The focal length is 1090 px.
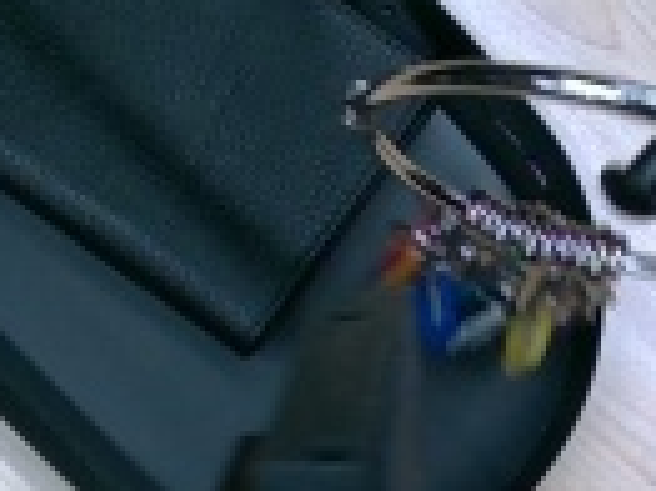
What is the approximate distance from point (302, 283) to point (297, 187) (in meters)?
0.03

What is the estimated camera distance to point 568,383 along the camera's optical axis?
298 millimetres

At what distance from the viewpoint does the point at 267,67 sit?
0.32 metres

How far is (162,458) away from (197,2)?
12.9 centimetres

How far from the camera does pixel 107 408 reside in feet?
1.01

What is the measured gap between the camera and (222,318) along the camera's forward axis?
309mm

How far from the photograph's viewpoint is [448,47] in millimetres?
316

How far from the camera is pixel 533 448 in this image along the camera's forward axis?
0.30 meters

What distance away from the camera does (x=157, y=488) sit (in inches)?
12.00

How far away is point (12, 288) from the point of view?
1.029 ft

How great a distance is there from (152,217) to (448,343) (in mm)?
89

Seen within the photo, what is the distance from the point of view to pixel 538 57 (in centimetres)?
32.8

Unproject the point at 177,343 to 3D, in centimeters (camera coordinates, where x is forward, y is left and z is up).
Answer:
(31.2, 4.1, -2.8)

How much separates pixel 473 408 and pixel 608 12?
0.13m

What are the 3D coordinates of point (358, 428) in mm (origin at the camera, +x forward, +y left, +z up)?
(79, -2, -13)

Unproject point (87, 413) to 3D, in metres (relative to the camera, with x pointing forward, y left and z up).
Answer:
(0.309, 0.065, -0.047)
